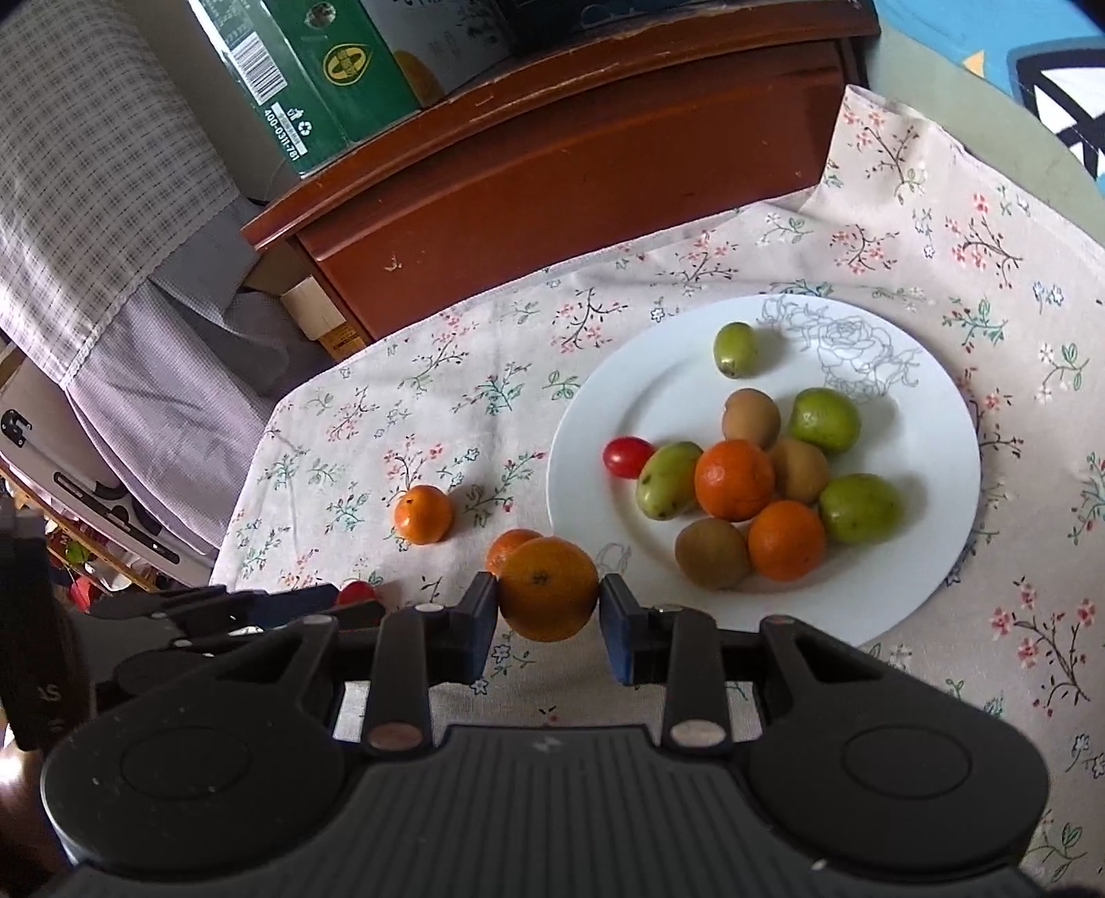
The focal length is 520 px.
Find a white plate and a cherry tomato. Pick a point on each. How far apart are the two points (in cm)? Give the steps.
White plate: at (919, 387), depth ≈ 19.3 cm
Cherry tomato: at (627, 456), depth ≈ 23.4 cm
Offset in the image plane ≈ 14.2 cm
Depth offset = 23.4 - 19.3 = 4.1 cm
Straight-line distance = sqrt(offset in the image plane^2 + depth offset^2) = sqrt(14.2^2 + 4.1^2) = 14.8 cm
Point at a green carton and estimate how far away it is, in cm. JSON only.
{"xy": [304, 77], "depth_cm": 24.0}
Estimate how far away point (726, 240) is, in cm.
33.0
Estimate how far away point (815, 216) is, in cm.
30.1
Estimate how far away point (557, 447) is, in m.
0.258
